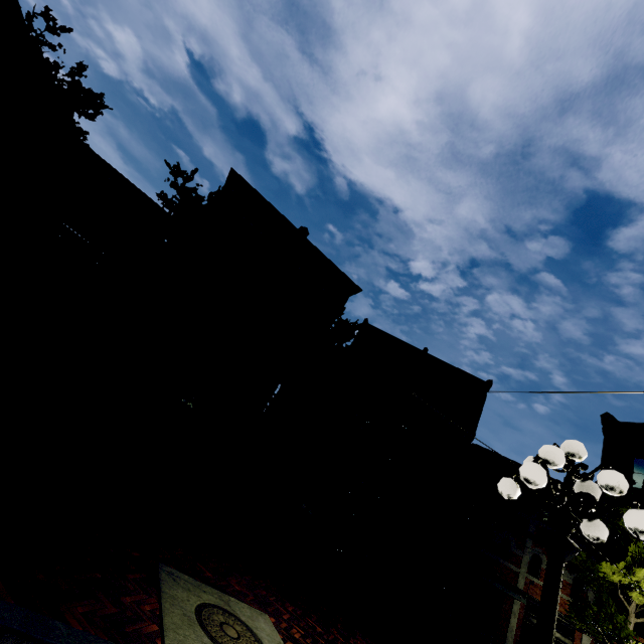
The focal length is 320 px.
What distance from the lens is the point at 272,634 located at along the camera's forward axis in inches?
185

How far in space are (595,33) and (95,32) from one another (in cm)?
11898

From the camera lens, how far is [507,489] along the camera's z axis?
3.96 meters

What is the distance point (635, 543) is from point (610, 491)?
1714 centimetres

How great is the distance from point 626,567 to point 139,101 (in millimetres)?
108708

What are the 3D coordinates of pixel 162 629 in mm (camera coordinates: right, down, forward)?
(-1657, 3194, 3346)

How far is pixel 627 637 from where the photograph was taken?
1312 cm

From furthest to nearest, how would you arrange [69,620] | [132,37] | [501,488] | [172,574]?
1. [132,37]
2. [172,574]
3. [501,488]
4. [69,620]

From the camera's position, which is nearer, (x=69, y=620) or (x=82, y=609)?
(x=69, y=620)

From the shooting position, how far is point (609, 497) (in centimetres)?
1531

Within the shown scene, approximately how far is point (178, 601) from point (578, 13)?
127140mm

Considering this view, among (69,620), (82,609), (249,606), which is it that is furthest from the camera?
(249,606)

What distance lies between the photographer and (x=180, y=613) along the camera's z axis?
3811 millimetres

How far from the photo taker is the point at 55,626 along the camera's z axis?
2400 millimetres

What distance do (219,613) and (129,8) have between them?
11079cm

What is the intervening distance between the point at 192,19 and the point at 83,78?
29523mm

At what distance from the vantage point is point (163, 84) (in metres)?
79.6

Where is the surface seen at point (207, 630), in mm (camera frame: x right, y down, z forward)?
(-1353, 3654, 3814)

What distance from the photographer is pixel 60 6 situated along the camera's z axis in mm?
68938

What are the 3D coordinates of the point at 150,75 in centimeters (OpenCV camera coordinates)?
(-4173, -5984, 7831)

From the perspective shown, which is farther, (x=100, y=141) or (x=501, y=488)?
(x=100, y=141)

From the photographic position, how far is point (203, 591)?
4.68m
